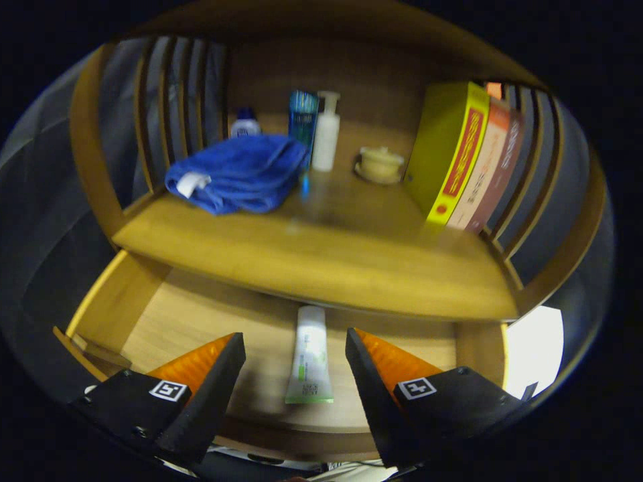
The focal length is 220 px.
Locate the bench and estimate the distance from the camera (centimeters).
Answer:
(331,262), 22.9 centimeters

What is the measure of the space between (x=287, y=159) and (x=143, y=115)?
0.23m

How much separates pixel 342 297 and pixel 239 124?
1.379 feet

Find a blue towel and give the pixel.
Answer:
(238,174)

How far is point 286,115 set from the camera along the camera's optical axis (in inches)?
15.14

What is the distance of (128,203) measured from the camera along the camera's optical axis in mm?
519

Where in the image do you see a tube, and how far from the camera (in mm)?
(309, 355), 236 mm

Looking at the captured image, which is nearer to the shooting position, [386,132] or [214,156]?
[214,156]

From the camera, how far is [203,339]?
0.25 metres

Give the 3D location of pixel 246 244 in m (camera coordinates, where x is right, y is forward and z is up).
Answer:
(-0.083, 0.235, -0.004)

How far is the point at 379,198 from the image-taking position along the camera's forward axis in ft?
1.23

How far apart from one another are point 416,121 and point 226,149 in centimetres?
36.9

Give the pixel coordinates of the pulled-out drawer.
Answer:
(110, 304)

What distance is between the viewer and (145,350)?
202 mm

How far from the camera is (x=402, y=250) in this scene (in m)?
0.26

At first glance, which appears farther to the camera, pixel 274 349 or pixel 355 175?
pixel 355 175

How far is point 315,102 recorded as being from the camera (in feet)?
1.03

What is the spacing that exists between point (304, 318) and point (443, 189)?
0.975 feet

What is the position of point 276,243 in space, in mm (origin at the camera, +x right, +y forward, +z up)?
(-50, 244, -3)

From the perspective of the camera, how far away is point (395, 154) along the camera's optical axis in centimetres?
40.6

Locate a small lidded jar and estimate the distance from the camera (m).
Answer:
[380, 164], 0.364 m

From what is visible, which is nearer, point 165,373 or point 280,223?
point 165,373
